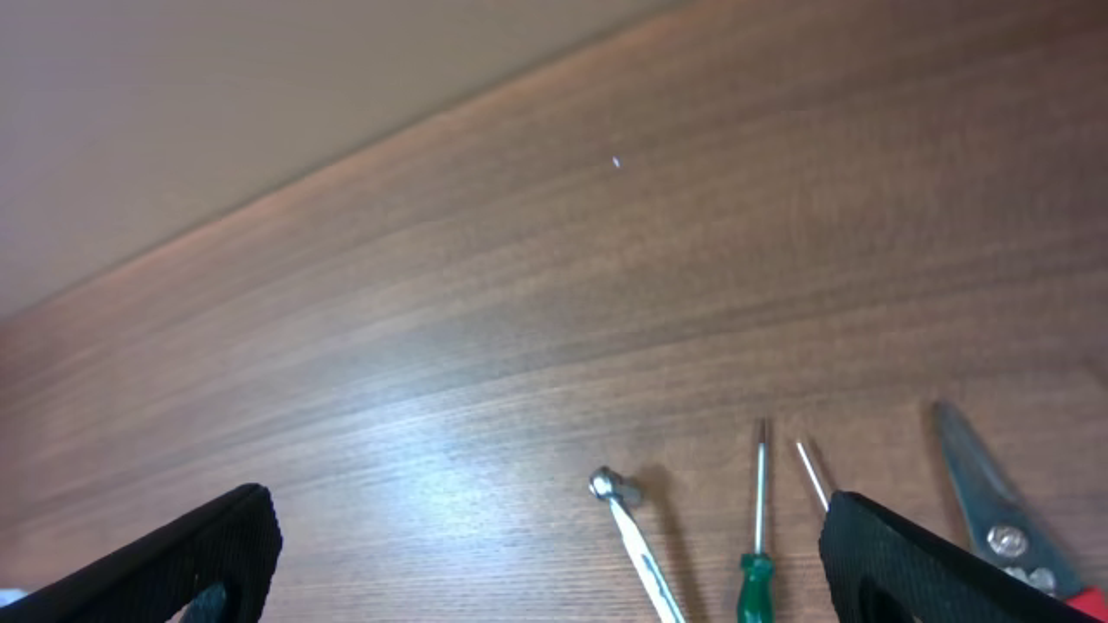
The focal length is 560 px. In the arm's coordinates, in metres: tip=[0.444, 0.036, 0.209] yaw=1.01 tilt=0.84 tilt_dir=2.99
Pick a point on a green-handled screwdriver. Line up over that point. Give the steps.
Green-handled screwdriver: pixel (755, 597)
Where the gripper would land: (728, 505)
Offset right in the image ≈ 0.011 m
Offset up in the image ≈ -0.040 m
Image right, in the arm's axes = (cos(yaw), sin(yaw)) = (cos(1.01), sin(1.01)) = (0.532, 0.847)
Image up, in the arm's axes = (-sin(yaw), cos(yaw)) = (-0.847, 0.532)
Move = offset right × image right + offset up × image up = 0.011 × (0.532, 0.847) + (-0.040) × (-0.847, 0.532) = (0.040, -0.012) m
New position = tip + move = (0.444, 0.036) + (0.040, -0.012) = (0.484, 0.024) m
Distance to move = √(0.040² + (-0.012)²) = 0.042 m
Already lined up (within 0.02 m)? 0.042 ≥ 0.02, so no
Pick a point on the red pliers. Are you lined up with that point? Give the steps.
Red pliers: pixel (1013, 545)
Where the gripper would land: (728, 505)
Offset right in the image ≈ 0.112 m
Offset up in the image ≈ -0.015 m
Image right, in the arm's axes = (cos(yaw), sin(yaw)) = (cos(1.01), sin(1.01)) = (0.532, 0.847)
Image up, in the arm's axes = (-sin(yaw), cos(yaw)) = (-0.847, 0.532)
Move = offset right × image right + offset up × image up = 0.112 × (0.532, 0.847) + (-0.015) × (-0.847, 0.532) = (0.072, 0.087) m
New position = tip + move = (0.444, 0.036) + (0.072, 0.087) = (0.516, 0.123) m
Distance to move = √(0.072² + 0.087²) = 0.113 m
Lined up (within 0.02 m)? 0.113 ≥ 0.02, so no
